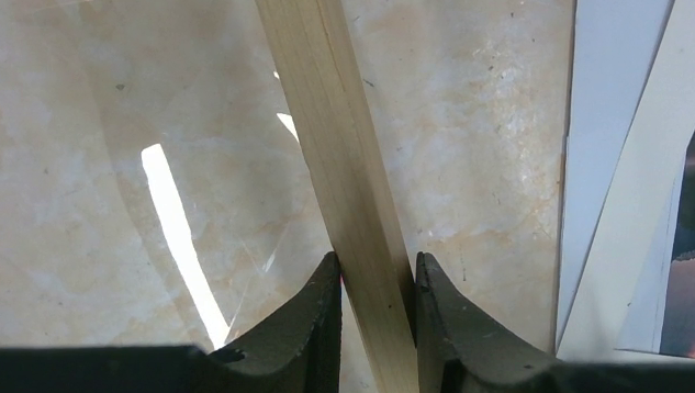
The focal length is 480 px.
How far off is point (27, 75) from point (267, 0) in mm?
195

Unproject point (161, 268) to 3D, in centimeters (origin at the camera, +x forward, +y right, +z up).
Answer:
(28.4, -10.8, -4.2)

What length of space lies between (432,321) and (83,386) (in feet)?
0.231

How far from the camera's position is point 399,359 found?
141mm

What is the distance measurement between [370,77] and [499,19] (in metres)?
0.074

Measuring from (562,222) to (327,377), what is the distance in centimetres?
22.7

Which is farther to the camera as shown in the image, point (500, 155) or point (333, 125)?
point (500, 155)

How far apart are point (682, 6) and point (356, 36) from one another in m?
0.173

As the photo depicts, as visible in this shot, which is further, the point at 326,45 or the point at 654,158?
the point at 654,158

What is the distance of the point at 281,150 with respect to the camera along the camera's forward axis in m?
0.264

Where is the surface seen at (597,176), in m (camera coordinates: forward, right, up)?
(0.266, 0.146, 0.012)

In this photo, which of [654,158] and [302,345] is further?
[654,158]

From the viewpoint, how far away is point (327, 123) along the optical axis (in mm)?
126

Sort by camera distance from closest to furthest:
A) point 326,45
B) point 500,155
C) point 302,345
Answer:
point 302,345 < point 326,45 < point 500,155

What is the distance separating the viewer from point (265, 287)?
288 millimetres

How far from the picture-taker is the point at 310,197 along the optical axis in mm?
272

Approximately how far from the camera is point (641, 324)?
0.291 metres

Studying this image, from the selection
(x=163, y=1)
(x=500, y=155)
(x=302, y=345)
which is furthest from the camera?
(x=500, y=155)

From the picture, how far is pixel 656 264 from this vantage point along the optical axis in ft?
0.919

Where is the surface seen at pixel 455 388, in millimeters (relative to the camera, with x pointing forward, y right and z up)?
(66, 15, -27)

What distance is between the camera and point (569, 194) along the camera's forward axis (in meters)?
0.270

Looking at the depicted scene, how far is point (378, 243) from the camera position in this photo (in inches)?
5.24

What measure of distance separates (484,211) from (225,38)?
6.71 inches
